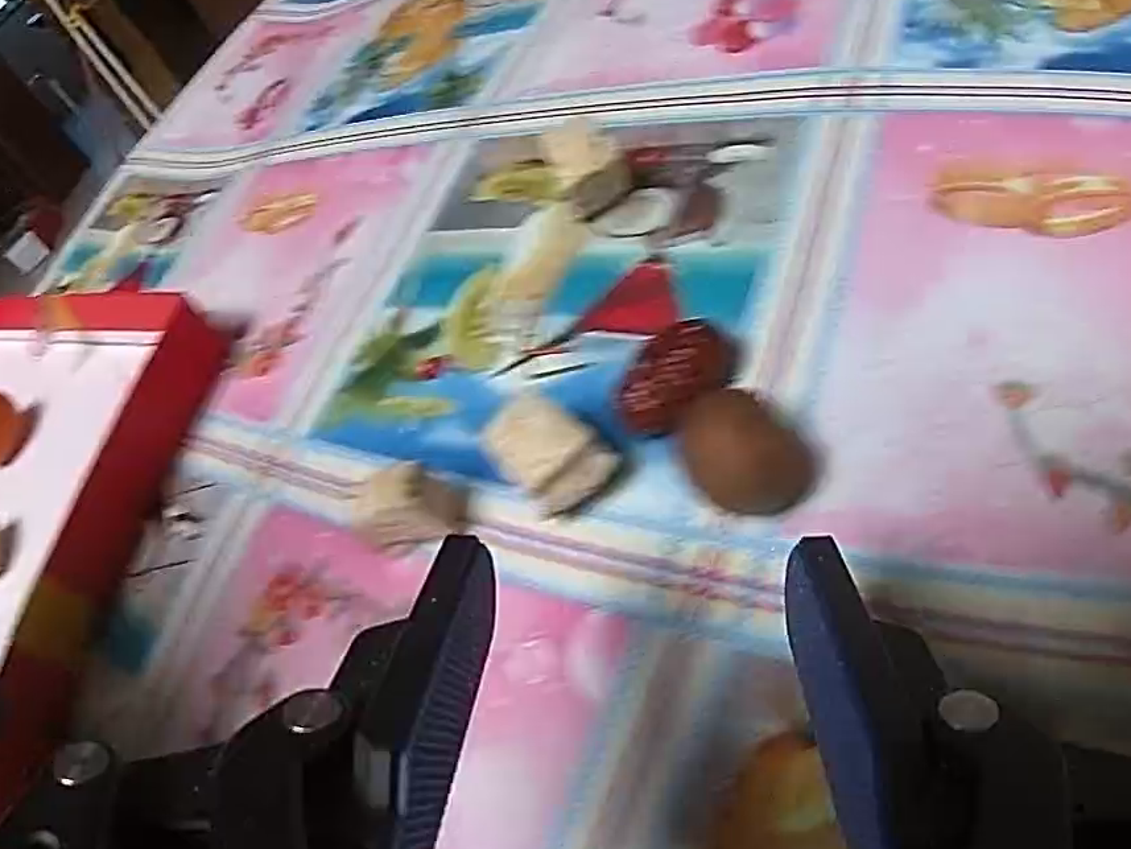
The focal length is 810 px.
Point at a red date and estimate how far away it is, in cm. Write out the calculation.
Position in the image: (676, 369)
Edges: (620, 421), (722, 332)
Apparent size = √((722 - 620)² + (421 - 332)²) = 135 px
Physical size ≈ 2.9 cm
Depth = focal length · physical size / apparent size = 810 · 2.9 / 135 = 17.4 cm
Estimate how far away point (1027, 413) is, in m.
0.151
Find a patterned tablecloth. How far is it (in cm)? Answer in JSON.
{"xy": [1107, 299], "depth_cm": 15.8}
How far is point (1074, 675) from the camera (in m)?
0.118
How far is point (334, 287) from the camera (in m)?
0.269
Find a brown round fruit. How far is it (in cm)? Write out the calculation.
Position in the image: (752, 466)
Edges: (697, 399), (790, 510)
Apparent size = √((790 - 697)² + (510 - 399)²) = 145 px
Physical size ≈ 2.9 cm
Depth = focal length · physical size / apparent size = 810 · 2.9 / 145 = 16.2 cm
